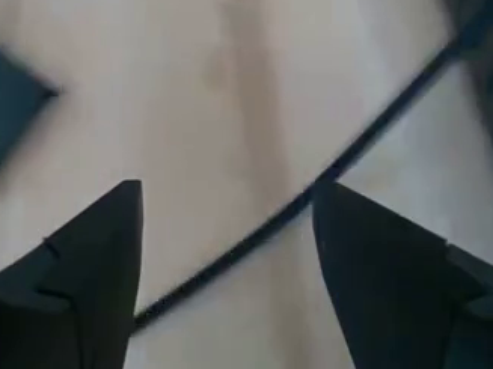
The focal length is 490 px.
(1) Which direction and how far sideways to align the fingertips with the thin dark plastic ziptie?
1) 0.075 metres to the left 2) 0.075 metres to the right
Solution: 2)
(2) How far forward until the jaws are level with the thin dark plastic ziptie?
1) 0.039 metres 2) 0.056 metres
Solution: 2)
